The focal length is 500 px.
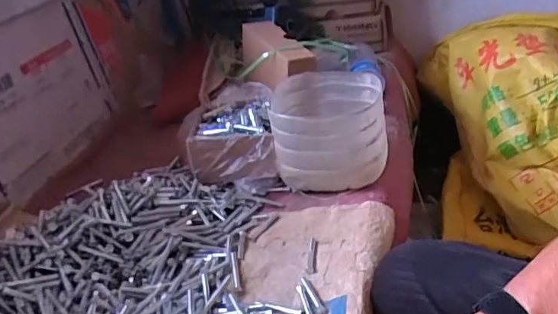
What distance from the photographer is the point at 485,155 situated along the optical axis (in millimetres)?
994

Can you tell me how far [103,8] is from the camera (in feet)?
3.31

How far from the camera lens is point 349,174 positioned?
65.9 cm

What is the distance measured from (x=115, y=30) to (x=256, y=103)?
1.250ft

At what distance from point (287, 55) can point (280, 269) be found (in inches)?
14.64

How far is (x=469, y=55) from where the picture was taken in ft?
3.35

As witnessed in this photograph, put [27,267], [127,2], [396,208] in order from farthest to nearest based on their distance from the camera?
[127,2] > [396,208] > [27,267]

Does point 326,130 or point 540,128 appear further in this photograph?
point 540,128

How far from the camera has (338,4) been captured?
1045mm

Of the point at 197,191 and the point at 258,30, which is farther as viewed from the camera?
the point at 258,30

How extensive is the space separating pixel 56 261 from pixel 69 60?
428 millimetres

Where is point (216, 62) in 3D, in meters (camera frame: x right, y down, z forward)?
(-0.120, -0.184, 1.031)

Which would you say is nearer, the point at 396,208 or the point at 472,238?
the point at 396,208

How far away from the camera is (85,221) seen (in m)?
0.64

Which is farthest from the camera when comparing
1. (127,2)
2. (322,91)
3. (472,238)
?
(127,2)

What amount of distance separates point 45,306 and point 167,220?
163mm

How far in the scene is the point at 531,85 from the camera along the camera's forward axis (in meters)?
0.92

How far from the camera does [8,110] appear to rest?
2.589ft

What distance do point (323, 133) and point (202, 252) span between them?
20.8 cm

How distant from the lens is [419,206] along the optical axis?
1106mm

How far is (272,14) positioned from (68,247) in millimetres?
603

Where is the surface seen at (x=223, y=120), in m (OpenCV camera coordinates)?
(-0.080, -0.054, 0.773)

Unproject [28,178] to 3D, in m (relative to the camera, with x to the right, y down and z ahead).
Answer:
(-0.376, 0.035, 0.814)
